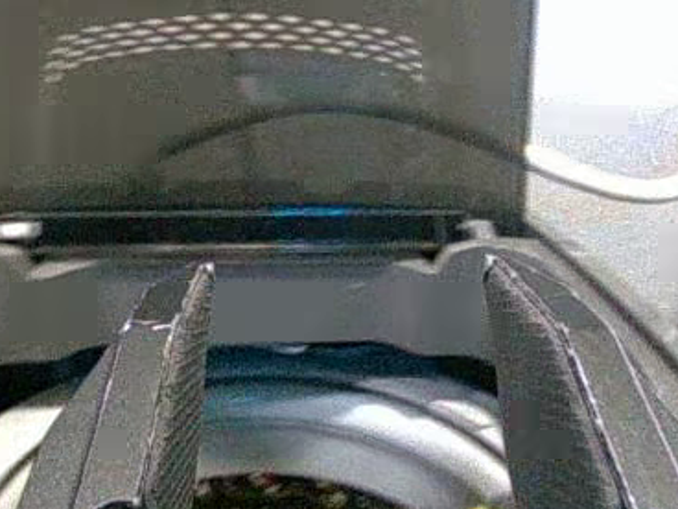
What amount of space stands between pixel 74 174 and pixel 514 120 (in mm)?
308

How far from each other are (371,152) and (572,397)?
0.46 m

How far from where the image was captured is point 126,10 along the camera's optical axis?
1.514 ft

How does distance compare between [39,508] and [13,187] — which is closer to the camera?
[39,508]

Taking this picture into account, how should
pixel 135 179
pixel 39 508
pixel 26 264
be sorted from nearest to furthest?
pixel 39 508
pixel 26 264
pixel 135 179

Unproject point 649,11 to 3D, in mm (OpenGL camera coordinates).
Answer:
(281, 222, -699)

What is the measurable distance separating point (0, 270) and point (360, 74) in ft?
0.88

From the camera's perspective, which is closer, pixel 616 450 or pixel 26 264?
pixel 616 450

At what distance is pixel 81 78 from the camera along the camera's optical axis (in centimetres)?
47.1

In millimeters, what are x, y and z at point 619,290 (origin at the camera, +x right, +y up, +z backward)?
(163, -20, -462)

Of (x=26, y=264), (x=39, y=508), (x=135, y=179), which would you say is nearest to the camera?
(x=39, y=508)

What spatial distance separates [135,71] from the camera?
0.48 metres

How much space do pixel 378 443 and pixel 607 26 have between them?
0.43 m

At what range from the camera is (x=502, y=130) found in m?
0.53

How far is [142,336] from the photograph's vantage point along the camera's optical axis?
0.283ft

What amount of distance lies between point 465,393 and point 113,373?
483 millimetres

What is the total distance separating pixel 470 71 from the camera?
51.8 cm

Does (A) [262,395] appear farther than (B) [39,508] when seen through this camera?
Yes

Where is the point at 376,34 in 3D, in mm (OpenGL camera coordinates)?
(25, 149, -501)

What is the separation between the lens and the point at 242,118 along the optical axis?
506mm

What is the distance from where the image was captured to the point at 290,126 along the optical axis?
0.52 metres

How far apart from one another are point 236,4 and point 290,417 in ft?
0.94

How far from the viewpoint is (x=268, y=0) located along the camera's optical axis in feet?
1.57
